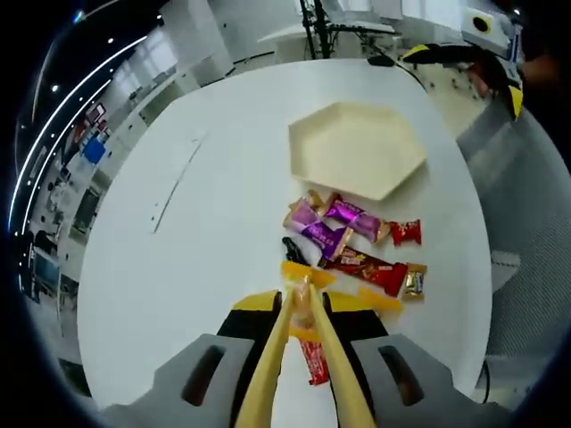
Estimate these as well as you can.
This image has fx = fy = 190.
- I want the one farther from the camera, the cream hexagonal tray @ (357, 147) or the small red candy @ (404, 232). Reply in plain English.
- Checking the cream hexagonal tray @ (357, 147) against the small red candy @ (404, 232), the farther from the camera turns out to be the cream hexagonal tray.
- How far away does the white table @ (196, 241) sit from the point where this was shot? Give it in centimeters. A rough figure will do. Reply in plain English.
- From the lens, the white table @ (196, 241) is about 27 cm away.
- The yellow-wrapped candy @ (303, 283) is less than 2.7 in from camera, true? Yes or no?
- No
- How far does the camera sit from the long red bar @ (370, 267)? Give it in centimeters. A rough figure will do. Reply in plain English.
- The long red bar @ (370, 267) has a depth from the camera of 19 cm.
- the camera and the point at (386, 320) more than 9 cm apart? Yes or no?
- Yes
